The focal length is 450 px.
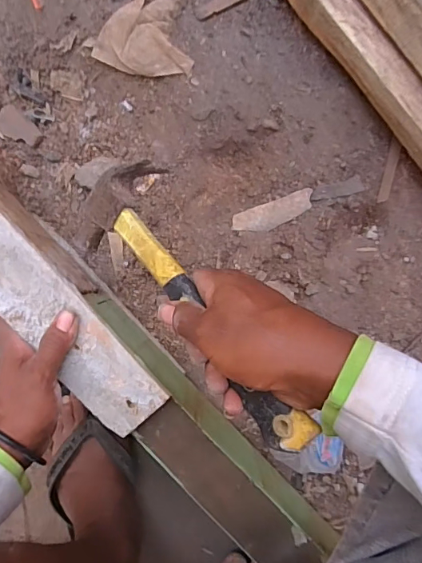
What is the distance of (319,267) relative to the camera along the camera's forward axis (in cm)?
50.9

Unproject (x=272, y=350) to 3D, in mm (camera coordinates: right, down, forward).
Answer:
(34, 39, 250)

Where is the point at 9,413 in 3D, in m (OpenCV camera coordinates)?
(-0.159, 0.104, 0.341)

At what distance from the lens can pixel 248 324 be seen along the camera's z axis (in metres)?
0.26

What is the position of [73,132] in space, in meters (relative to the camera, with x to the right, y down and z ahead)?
(-0.156, -0.169, 0.505)

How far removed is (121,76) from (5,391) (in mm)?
349

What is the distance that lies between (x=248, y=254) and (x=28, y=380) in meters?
0.28

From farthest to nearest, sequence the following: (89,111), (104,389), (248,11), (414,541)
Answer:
(89,111), (248,11), (104,389), (414,541)

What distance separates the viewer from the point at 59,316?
1.224ft

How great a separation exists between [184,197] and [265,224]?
0.10 meters

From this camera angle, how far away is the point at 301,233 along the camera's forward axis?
51.0 centimetres

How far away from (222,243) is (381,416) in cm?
32.2

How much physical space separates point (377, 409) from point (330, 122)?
343mm

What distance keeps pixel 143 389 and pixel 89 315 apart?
8.1 centimetres

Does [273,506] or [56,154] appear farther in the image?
[56,154]

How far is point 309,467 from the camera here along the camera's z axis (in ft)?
1.67

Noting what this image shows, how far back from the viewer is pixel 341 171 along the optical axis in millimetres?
491

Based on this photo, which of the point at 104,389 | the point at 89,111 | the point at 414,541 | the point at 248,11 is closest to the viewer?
the point at 414,541

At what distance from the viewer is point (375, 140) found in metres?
0.48

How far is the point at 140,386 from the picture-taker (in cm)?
38.6

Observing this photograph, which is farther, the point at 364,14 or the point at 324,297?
the point at 324,297

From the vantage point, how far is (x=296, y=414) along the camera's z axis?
276mm

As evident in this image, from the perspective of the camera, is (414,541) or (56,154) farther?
(56,154)
